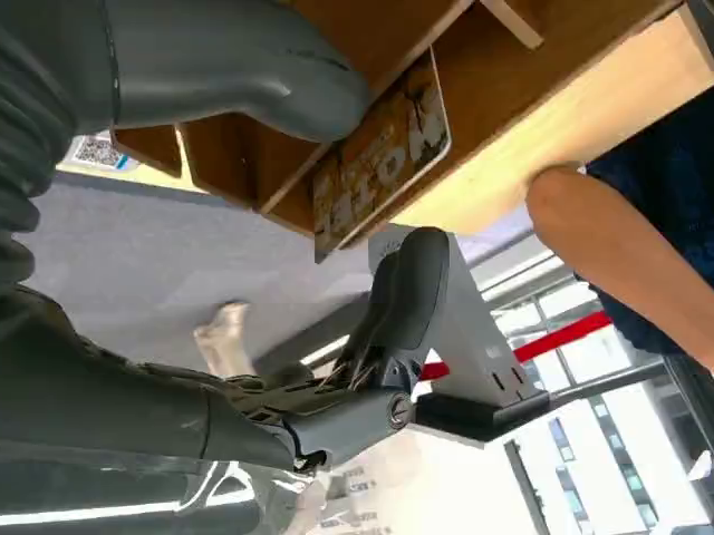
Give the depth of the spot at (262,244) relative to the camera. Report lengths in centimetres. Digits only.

223.0

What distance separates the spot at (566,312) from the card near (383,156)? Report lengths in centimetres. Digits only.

457.1

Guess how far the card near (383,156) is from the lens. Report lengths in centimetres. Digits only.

12.6

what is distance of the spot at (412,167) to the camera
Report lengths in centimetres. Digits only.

11.4

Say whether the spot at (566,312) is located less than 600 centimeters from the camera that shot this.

Yes

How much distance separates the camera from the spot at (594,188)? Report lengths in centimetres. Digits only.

45.6

